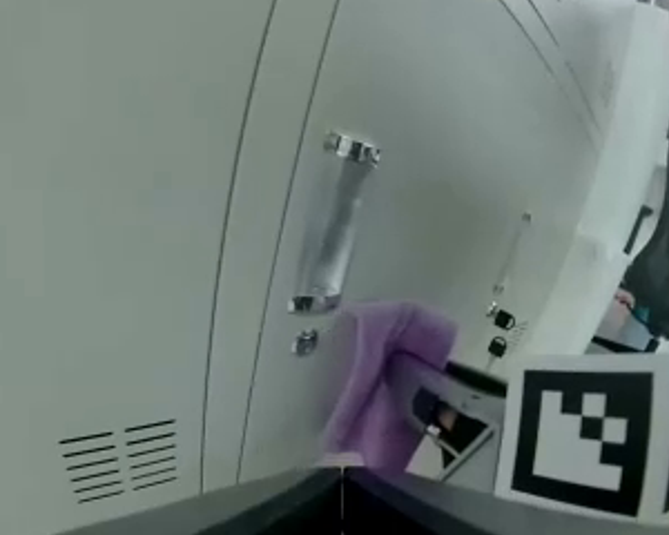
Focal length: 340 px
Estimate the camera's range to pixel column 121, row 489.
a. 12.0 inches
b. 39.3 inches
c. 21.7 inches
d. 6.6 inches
d
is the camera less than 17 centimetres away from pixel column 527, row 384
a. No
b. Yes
b
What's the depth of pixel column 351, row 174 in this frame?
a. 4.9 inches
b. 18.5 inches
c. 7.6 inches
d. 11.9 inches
c
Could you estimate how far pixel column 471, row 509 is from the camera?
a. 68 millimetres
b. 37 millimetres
a
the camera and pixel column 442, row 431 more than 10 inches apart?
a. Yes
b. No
b
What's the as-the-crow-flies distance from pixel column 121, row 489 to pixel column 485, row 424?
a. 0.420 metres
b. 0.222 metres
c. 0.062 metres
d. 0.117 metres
b
